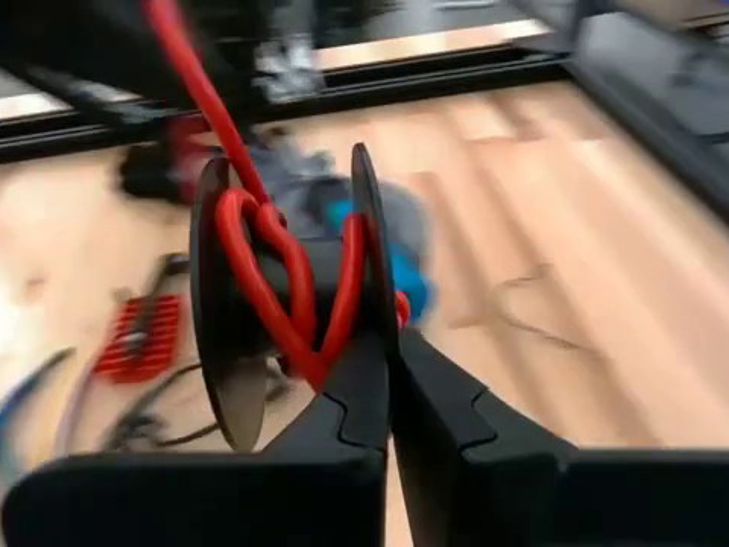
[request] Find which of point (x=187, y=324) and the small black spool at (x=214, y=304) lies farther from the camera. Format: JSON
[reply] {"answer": "point (x=187, y=324)"}
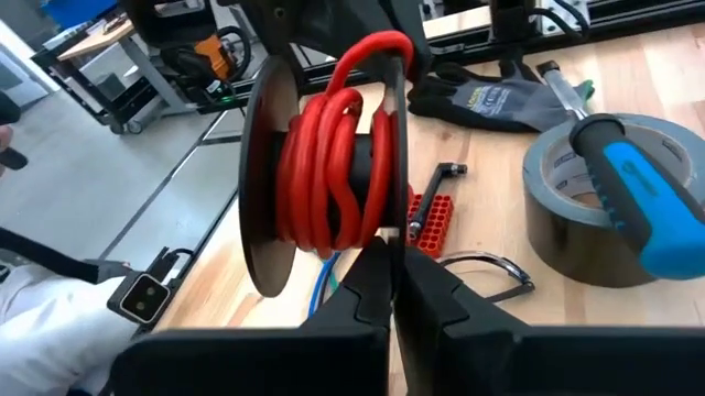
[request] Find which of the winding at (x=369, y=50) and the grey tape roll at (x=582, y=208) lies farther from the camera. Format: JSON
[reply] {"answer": "grey tape roll"}
